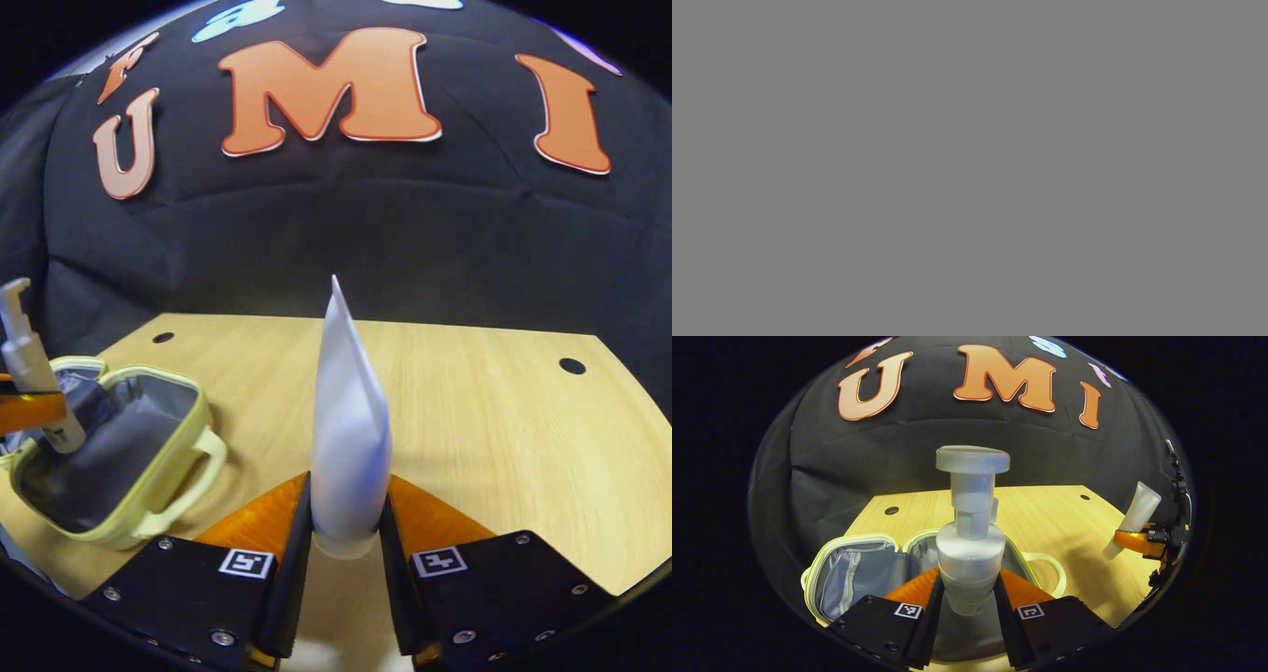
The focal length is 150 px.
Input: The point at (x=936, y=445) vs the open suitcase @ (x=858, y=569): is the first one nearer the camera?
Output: no
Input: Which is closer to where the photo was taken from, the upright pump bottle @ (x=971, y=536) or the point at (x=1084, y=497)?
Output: The upright pump bottle @ (x=971, y=536), by the look of it.
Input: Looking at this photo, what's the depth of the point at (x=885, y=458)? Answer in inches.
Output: The depth is 18.5 inches.
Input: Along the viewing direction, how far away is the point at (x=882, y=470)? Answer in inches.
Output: Estimated at 19.8 inches.
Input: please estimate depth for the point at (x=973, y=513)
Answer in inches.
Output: It's roughly 3.3 inches from the lens.
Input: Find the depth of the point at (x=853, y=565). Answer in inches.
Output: 9.3 inches or so.
